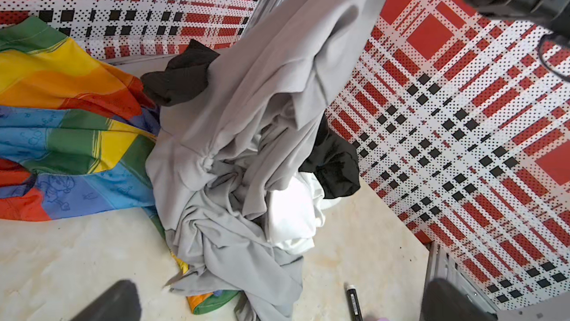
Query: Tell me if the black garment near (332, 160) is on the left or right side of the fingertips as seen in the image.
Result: right
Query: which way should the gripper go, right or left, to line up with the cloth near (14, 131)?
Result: left
